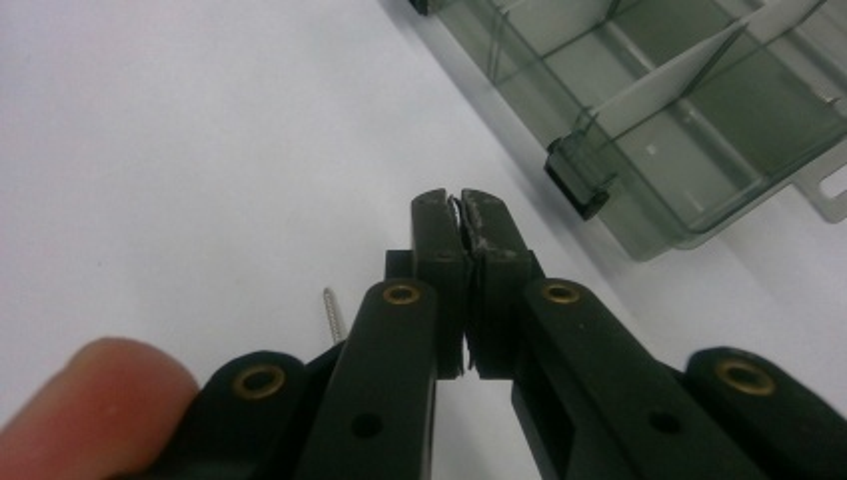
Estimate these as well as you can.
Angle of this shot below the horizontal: 74°
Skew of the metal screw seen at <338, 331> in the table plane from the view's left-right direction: 72°
